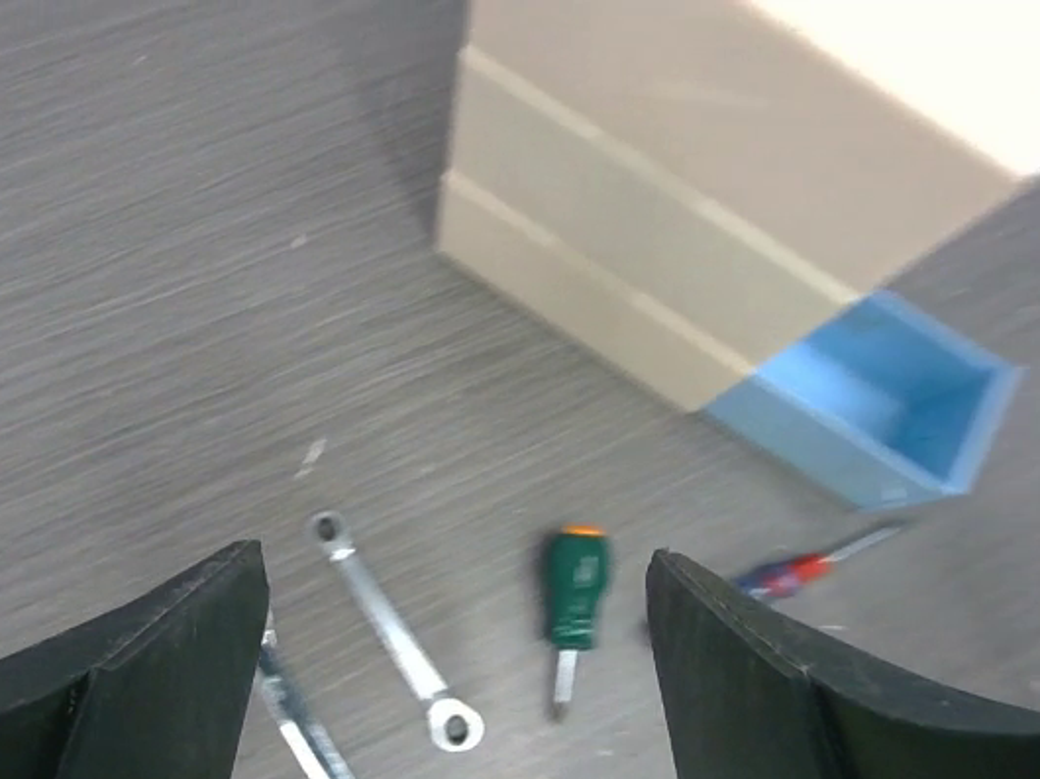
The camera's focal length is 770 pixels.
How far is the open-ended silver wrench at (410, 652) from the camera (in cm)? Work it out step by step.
Physical size ≈ 14.0 cm
Endpoints: (325, 510), (468, 748)
Apparent size = √((468 - 325)² + (748 - 510)²) = 278 px
Depth = focal length × physical size / apparent size = 770 × 14.0 / 278 = 38.8 cm
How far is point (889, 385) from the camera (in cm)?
42.9
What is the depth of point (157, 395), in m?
0.403
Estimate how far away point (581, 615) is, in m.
0.377
